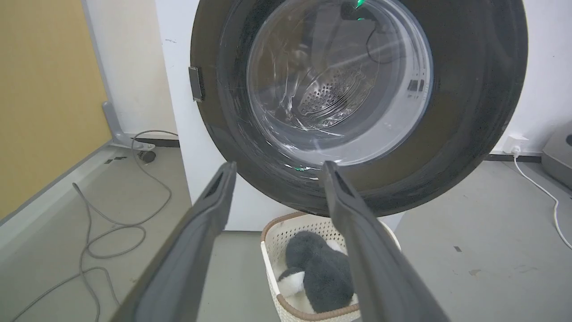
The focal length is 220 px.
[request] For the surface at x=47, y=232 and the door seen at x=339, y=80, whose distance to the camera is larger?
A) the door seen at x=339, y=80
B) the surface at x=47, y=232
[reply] B
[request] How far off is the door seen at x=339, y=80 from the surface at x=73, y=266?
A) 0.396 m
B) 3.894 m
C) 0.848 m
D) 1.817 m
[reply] C
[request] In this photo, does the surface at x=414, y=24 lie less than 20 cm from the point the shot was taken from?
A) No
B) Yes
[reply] A
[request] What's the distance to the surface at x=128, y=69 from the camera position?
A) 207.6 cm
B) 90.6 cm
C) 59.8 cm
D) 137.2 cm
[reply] B
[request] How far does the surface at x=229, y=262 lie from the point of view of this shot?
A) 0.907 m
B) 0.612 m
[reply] B
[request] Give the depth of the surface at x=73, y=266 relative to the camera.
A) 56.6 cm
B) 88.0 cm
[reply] A
